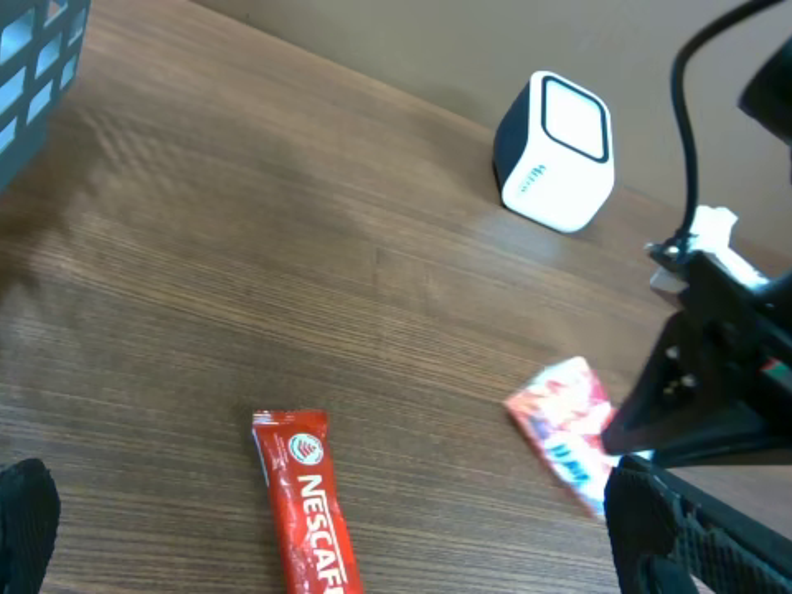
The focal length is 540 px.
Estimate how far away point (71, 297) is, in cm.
23.7
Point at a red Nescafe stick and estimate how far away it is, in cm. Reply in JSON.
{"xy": [287, 429], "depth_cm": 22.2}
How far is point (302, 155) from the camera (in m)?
0.396
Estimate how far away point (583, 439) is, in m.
0.301
